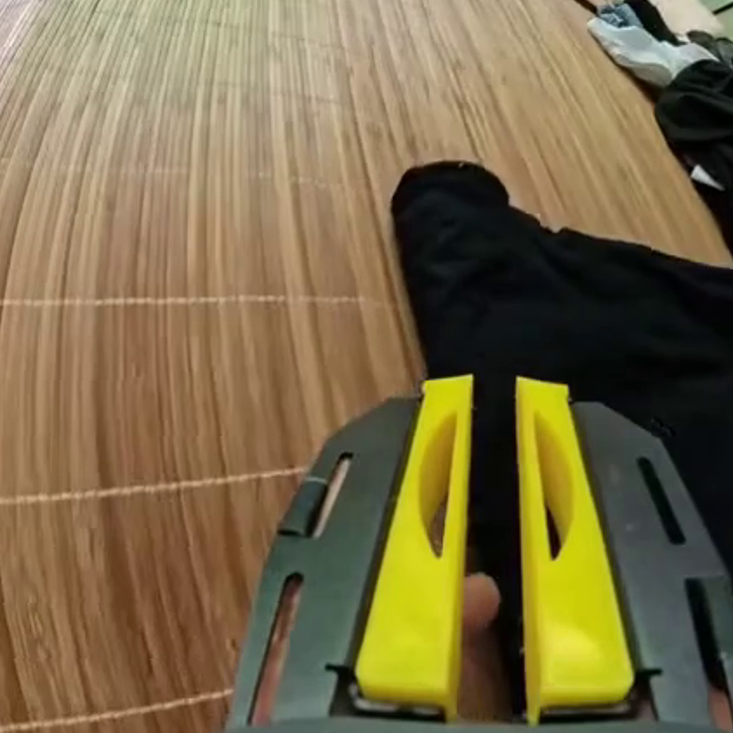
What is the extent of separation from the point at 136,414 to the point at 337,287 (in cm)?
11.1

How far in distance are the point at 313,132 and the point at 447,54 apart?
202 millimetres

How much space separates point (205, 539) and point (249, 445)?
4.0 centimetres

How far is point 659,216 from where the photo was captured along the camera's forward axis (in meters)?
0.42

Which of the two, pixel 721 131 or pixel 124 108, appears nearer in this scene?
pixel 124 108

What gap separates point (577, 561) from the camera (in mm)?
70

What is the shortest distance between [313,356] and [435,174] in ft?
0.41

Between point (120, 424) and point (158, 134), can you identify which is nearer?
point (120, 424)

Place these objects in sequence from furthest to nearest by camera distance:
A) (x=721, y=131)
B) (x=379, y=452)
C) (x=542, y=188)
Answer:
(x=721, y=131) → (x=542, y=188) → (x=379, y=452)

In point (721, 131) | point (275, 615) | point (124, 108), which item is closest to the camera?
point (275, 615)

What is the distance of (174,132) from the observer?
0.25 m

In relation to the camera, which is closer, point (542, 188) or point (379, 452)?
point (379, 452)

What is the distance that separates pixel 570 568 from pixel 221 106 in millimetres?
299

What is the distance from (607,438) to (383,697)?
6.7cm

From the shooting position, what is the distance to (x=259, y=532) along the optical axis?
182 mm

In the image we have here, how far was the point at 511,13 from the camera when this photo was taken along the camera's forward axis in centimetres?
50.1

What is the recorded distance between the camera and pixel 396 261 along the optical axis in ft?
0.87

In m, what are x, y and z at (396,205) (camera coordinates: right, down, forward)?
(0.014, -0.089, 0.265)

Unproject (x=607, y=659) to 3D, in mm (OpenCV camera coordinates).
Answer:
(32, 42, 55)

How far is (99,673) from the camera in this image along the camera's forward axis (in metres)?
0.14

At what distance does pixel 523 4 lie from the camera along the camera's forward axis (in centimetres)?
53.3

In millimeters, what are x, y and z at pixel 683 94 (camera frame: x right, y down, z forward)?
(411, -391, 521)

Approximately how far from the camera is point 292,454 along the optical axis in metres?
0.20
